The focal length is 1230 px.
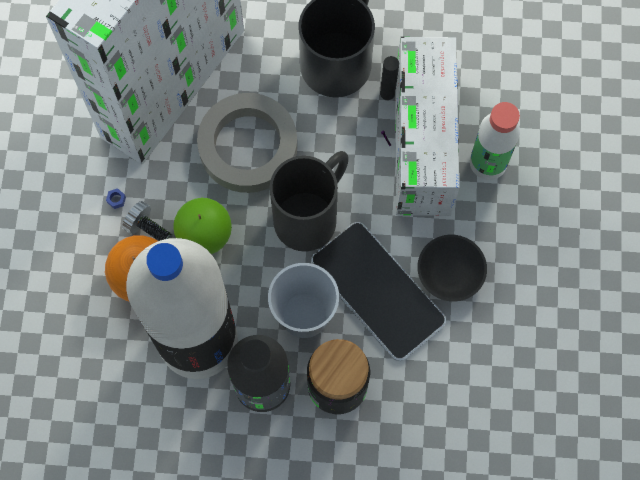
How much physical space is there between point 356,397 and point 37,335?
36.7 centimetres

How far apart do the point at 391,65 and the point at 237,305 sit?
0.318 m

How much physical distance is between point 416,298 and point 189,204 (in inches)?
10.68

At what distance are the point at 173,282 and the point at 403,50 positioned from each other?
1.423ft

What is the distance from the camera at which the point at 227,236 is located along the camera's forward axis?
4.437ft

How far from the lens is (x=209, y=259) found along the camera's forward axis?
3.705 ft

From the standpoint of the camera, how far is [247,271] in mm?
1378

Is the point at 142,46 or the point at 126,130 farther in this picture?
the point at 126,130

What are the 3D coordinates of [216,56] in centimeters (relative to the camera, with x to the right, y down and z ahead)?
(-12.1, -21.4, 143.1)

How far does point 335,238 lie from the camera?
1380 mm

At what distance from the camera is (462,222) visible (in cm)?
139.5

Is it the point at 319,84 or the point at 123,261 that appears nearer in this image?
the point at 123,261

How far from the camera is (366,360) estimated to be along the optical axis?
4.104ft

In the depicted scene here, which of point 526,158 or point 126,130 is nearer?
point 126,130

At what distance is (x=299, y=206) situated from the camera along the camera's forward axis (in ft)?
4.581

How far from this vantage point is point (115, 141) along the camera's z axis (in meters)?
1.396

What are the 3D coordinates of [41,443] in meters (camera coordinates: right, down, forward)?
(-0.300, 0.219, 1.320)
